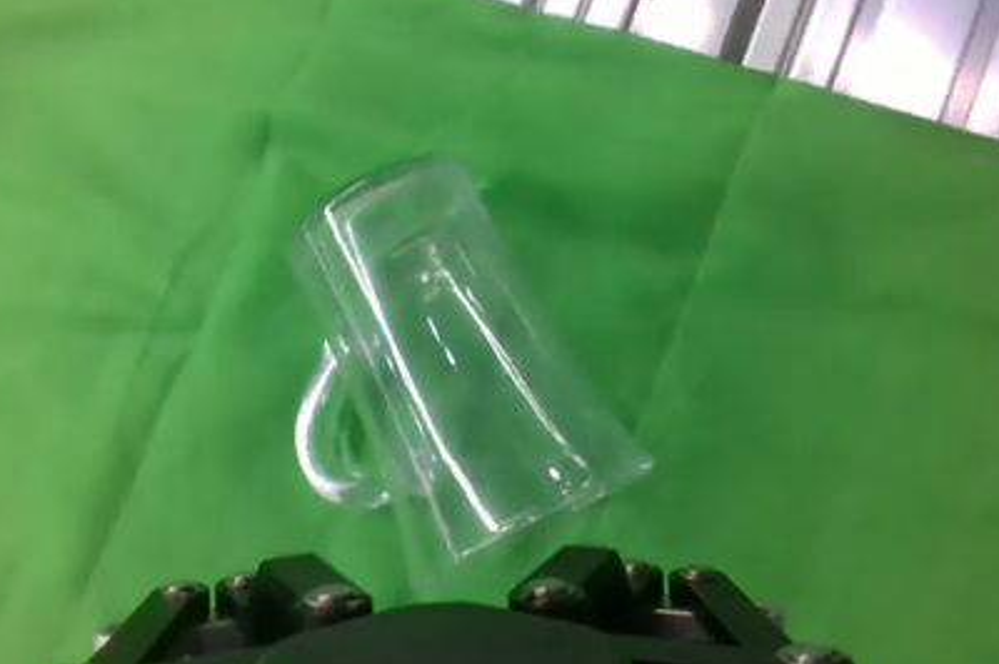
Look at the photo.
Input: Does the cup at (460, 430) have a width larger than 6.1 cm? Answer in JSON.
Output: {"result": true}
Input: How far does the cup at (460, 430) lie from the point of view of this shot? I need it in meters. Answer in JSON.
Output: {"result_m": 0.413}
